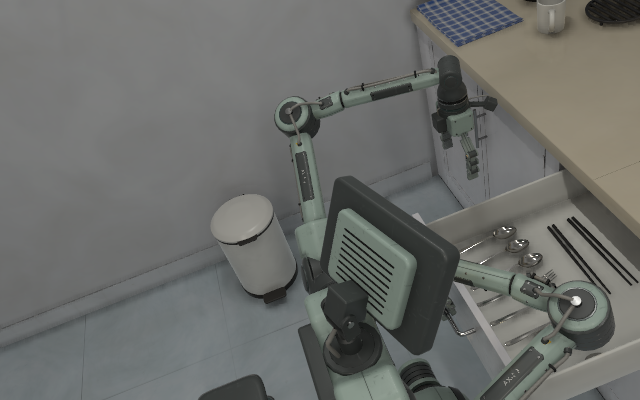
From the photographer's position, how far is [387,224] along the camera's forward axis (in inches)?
33.24

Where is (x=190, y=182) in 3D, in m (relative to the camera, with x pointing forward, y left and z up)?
(2.238, 0.511, 0.069)

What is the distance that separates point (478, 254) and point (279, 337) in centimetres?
100.0

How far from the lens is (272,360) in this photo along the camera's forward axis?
2093mm

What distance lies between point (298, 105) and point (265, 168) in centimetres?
110.7

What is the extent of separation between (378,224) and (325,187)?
1.585 m

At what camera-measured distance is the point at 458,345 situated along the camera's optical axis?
194.8cm

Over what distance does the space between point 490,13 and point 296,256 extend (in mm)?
1224

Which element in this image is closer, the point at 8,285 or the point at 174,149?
the point at 174,149

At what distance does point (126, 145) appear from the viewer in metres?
2.063

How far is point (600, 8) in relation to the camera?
1.701 m

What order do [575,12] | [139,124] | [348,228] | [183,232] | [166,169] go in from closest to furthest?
[348,228] < [575,12] < [139,124] < [166,169] < [183,232]

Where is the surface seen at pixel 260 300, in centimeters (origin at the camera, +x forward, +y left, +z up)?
(231.2, 24.3, -41.0)

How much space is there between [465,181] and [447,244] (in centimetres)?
151.0

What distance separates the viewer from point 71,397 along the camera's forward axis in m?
2.203

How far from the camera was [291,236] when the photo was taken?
2.531 m

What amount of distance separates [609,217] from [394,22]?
1.046m

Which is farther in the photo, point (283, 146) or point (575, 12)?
point (283, 146)

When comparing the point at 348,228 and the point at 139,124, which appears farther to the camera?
the point at 139,124

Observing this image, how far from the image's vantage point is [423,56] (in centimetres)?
214.0

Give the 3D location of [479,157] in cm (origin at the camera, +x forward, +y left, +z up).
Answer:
(195.9, -55.1, 14.7)

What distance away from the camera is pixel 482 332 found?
1121 mm

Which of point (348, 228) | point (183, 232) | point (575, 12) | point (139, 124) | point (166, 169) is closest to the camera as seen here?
point (348, 228)
